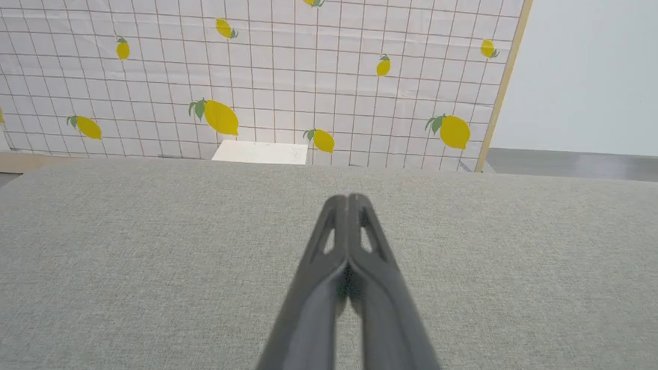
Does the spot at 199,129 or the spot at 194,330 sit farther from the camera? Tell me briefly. The farther one is the spot at 199,129.
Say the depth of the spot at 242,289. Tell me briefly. It's 27cm away.
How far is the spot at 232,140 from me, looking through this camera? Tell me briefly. It's about 97cm away.
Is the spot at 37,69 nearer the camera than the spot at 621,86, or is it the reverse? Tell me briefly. That would be the spot at 37,69.
